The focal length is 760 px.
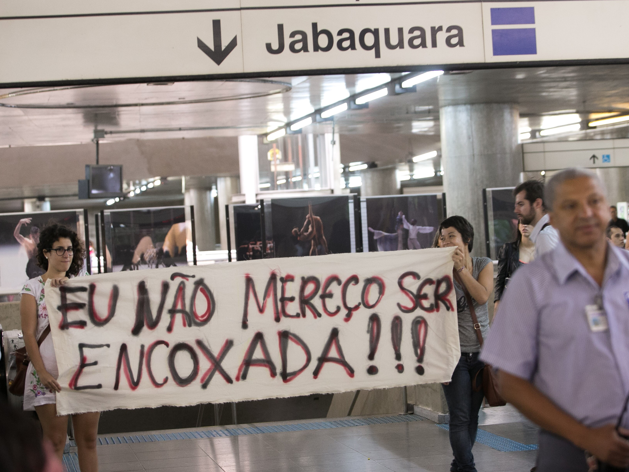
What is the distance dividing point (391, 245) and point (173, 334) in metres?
8.10

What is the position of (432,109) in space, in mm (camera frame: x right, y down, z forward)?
(3162, -3399, 20420)

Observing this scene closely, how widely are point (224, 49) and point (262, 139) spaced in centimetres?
1873

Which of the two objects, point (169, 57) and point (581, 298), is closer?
point (581, 298)

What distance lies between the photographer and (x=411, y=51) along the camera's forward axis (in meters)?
4.88

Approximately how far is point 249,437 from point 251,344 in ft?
6.47

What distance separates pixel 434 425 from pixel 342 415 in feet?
11.4

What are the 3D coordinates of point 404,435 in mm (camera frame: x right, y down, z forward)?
(804, 1784, 6796)

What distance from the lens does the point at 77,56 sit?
471 centimetres

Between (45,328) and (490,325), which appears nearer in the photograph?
(45,328)

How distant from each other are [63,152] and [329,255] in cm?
2343

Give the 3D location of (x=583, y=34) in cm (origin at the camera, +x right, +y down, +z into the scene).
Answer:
(178, -133, 503)

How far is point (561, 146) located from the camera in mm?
17889

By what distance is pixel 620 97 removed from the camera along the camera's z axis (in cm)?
1953

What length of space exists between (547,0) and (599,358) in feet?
11.2

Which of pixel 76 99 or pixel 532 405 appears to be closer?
pixel 532 405

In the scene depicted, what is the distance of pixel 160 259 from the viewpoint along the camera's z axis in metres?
11.9

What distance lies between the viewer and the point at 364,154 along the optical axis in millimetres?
30927

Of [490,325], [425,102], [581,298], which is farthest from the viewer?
[425,102]

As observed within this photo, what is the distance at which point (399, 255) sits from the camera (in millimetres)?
5462

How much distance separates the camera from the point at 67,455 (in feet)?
21.7

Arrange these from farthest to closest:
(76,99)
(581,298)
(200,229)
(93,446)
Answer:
1. (200,229)
2. (76,99)
3. (93,446)
4. (581,298)

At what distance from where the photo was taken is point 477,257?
202 inches
